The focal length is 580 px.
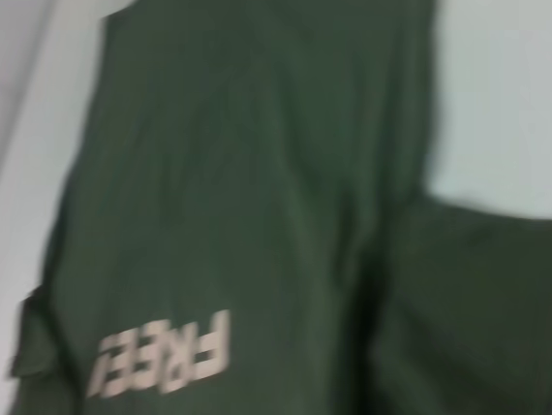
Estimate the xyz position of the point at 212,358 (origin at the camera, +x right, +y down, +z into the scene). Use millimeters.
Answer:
(-46, 109, 426)

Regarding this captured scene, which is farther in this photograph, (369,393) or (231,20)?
(231,20)

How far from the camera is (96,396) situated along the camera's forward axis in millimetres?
517

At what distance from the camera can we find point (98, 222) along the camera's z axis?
641 millimetres

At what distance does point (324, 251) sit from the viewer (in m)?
0.38

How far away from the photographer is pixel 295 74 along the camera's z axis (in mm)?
482

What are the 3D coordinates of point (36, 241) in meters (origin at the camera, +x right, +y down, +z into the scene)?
(-0.303, 0.043, 0.748)

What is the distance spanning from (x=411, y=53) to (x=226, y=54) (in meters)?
0.23

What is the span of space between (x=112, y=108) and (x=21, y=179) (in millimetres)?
243

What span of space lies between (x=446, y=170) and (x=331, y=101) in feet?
0.41

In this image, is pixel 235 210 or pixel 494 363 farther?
pixel 235 210

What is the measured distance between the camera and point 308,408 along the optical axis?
13.71 inches

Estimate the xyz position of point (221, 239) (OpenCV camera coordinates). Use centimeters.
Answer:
(-4.4, 2.6, 47.0)

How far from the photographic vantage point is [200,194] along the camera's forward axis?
1.692 feet

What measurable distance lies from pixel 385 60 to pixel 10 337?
0.55 m

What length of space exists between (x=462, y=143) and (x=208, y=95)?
0.974ft

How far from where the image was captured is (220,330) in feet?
1.41

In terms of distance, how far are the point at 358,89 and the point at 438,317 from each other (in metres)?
0.18

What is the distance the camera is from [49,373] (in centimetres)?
58.1

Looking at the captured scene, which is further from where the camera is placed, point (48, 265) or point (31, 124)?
point (31, 124)

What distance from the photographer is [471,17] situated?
0.37 metres

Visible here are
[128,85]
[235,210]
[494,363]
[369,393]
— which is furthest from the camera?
[128,85]

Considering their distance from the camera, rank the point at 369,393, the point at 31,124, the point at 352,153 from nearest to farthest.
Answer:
the point at 369,393 < the point at 352,153 < the point at 31,124
